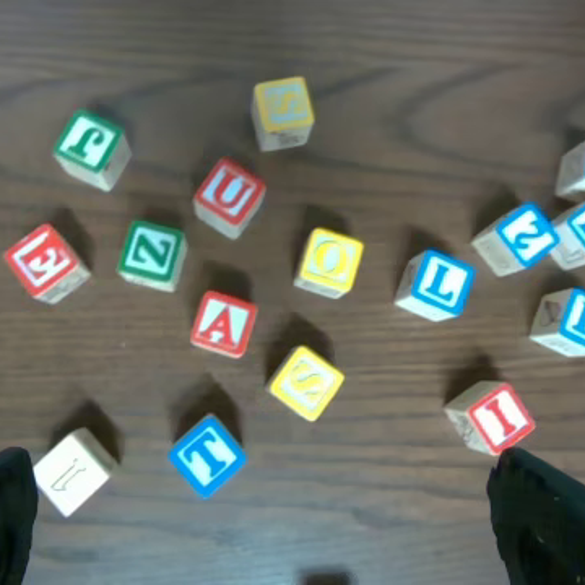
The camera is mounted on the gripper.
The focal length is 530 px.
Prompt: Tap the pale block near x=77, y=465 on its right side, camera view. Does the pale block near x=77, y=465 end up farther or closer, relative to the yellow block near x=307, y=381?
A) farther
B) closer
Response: A

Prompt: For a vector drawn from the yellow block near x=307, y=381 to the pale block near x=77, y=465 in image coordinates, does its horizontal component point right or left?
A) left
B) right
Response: A

